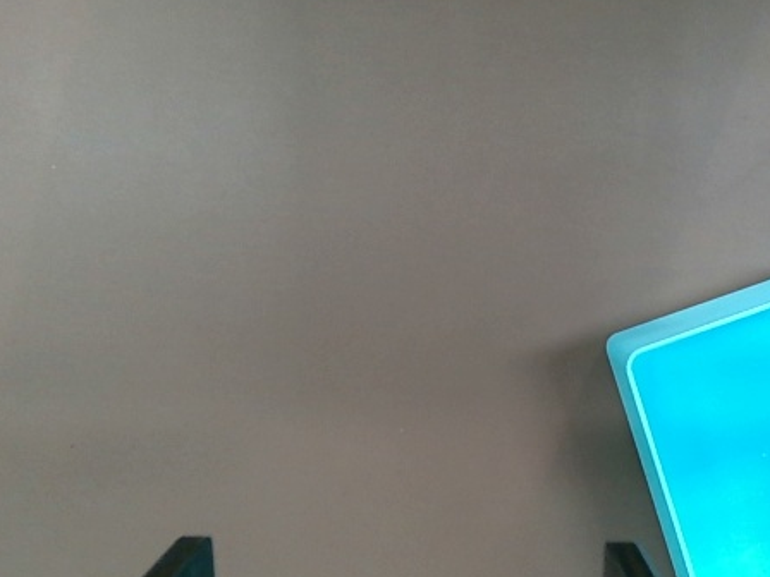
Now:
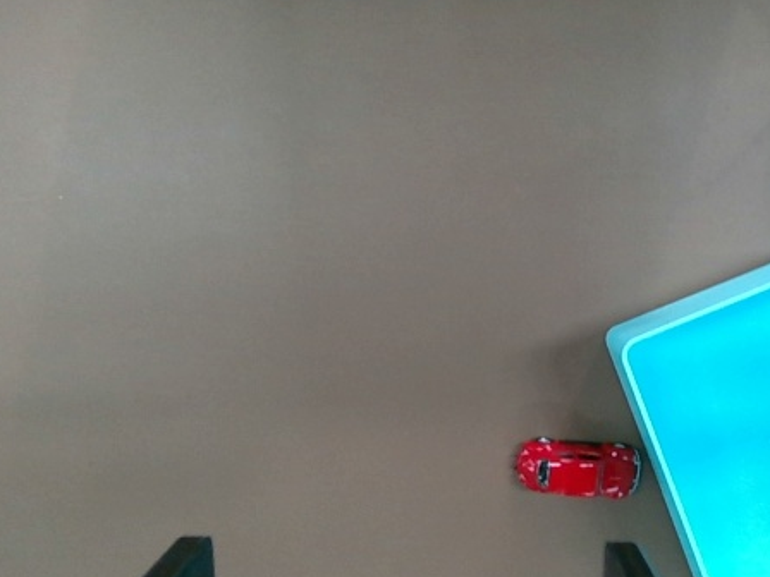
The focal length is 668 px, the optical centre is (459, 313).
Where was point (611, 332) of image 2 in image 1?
[612, 339]
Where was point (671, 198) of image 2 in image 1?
[683, 205]
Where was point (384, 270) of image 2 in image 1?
[387, 262]
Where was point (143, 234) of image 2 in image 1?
[140, 210]
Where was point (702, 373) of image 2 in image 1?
[702, 383]
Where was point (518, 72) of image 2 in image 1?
[536, 68]
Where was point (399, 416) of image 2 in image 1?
[395, 411]
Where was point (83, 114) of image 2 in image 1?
[82, 81]
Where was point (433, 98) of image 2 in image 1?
[449, 89]
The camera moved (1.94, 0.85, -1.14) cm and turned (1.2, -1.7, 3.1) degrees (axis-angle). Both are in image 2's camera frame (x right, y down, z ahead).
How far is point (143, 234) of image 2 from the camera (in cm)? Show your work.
In image 1: (140, 210)
Lens distortion: small
Without the rotation = (140, 210) rotated by (-1.2, 1.7, -3.1) degrees = (160, 242)
Disparity in x = 160 - 143 = 17 px
Pixels from centre = 160 - 459 = -299 px
Depth = (focal length · move right - pixels from centre · move ahead) / disparity = (668 · 1.94 - (-299) · (-1.14)) / 17 = (1295.92 - 340.86) / 17 = 955.06 / 17 = 56.2 cm
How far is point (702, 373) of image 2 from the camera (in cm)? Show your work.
In image 1: (702, 383)
Lens distortion: small
Without the rotation = (702, 383) rotated by (-1.2, 1.7, -3.1) degrees = (729, 384)
Disparity in x = 729 - 702 = 27 px
Pixels from centre = 729 - 459 = 270 px
Depth = (focal length · move right - pixels from centre · move ahead) / disparity = (668 · 1.94 - 270 · (-1.14)) / 27 = (1295.92 - (-307.8)) / 27 = 1603.72 / 27 = 59.4 cm
